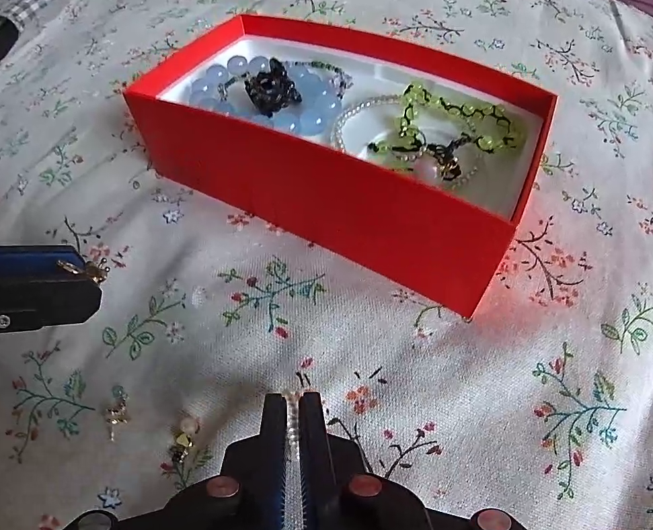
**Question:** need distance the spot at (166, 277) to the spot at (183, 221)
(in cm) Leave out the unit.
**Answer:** 3.1

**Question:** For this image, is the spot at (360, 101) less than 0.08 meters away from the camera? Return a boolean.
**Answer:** False

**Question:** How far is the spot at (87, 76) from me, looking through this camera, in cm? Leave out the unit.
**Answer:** 28.3

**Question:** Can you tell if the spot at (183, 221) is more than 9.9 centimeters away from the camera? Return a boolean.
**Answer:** True

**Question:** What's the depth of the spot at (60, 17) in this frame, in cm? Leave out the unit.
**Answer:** 43.4

